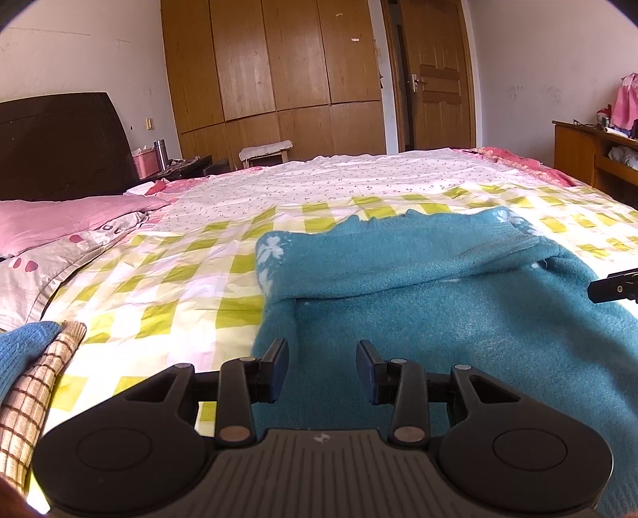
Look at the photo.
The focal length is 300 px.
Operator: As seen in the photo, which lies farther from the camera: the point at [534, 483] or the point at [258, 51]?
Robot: the point at [258, 51]
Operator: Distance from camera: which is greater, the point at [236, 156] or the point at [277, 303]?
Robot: the point at [236, 156]
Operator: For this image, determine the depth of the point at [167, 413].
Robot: about 6 centimetres
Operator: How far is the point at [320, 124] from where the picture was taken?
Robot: about 212 centimetres
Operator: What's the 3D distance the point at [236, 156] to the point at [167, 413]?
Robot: about 244 centimetres
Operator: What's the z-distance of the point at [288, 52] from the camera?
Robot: about 180 centimetres
